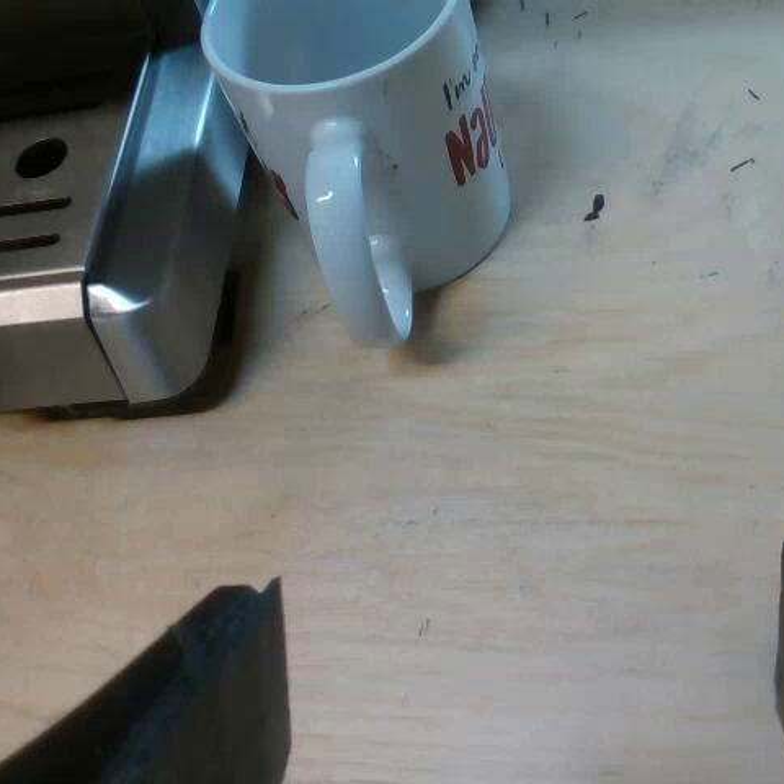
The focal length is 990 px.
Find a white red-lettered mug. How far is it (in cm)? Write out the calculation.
Location: (379, 147)
Endpoints: (277, 185), (488, 80)
Apparent size = sqrt((488 - 277)**2 + (185 - 80)**2) = 236 px
Real size ~ 7.6 cm
Depth = focal length * real size / apparent size = 990 * 7.6 / 236 = 31.9 cm
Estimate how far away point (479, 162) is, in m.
0.333
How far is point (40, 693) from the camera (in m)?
0.301
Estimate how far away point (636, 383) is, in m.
0.325
